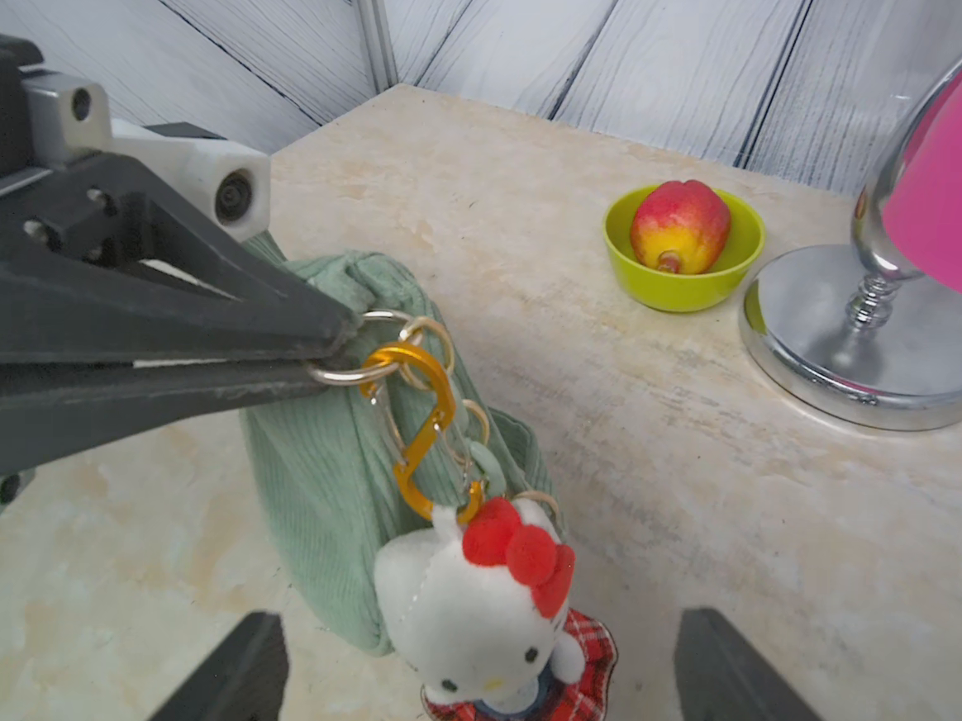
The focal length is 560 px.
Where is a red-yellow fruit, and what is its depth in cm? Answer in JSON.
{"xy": [683, 217], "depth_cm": 37.5}
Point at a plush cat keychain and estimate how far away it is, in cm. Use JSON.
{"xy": [512, 661], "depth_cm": 13.9}
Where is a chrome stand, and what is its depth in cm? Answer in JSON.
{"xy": [864, 338], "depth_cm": 34.2}
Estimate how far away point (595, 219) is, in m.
0.486
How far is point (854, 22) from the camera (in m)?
0.437
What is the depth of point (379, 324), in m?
0.148
